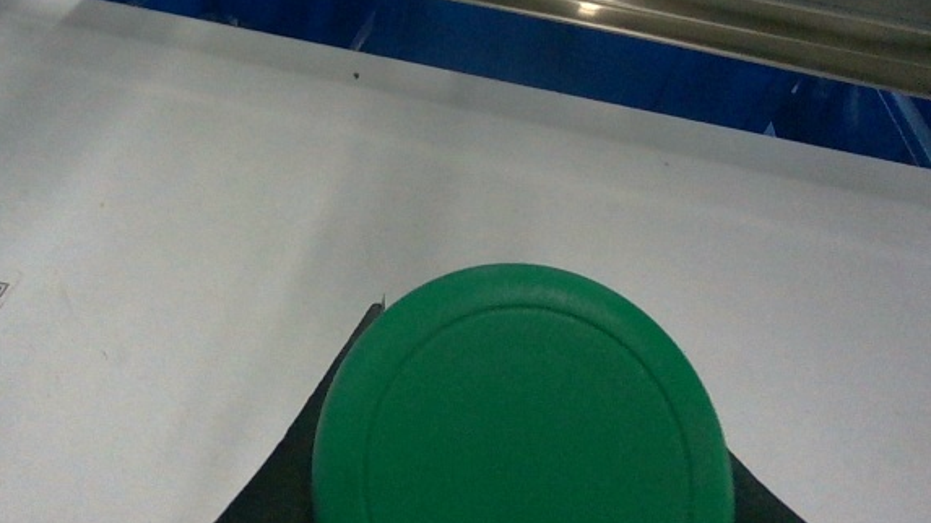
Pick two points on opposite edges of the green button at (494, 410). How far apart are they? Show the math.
Real size ≈ 4.0 cm
Edges: (322, 410), (714, 410)
Size in pixels = 714 − 322 = 392 px
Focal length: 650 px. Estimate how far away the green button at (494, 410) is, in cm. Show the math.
Distance from the camera = focal length × real size ÷ size in pixels = 650 × 4.0 ÷ 392 = 6.6 cm
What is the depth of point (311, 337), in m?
0.305
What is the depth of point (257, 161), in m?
0.376
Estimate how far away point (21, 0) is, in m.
0.464
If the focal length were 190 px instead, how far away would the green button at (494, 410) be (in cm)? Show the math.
Distance from the camera = focal length × real size ÷ size in pixels = 190 × 4.0 ÷ 392 = 1.9 cm
